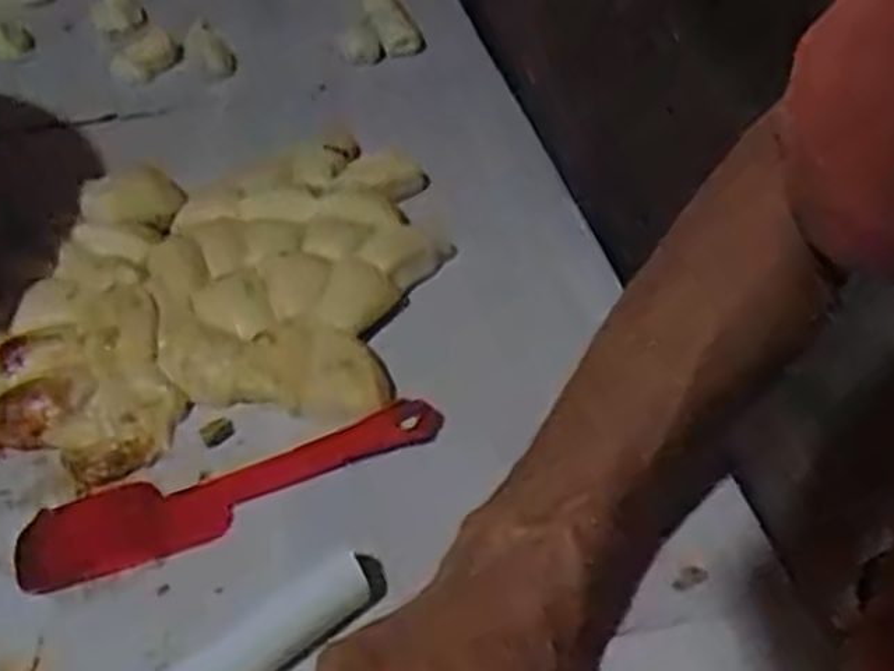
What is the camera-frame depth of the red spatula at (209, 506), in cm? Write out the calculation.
Edge pixels: (13, 563), (443, 419)
Physical size across the line of sight ≈ 21.2 cm
Size in pixels = √((443 − 13)² + (563 − 419)²) = 453 px
Focal length ≈ 1010 px
Depth = focal length × physical size / size in pixels = 1010 × 21.2 / 453 = 47.3 cm
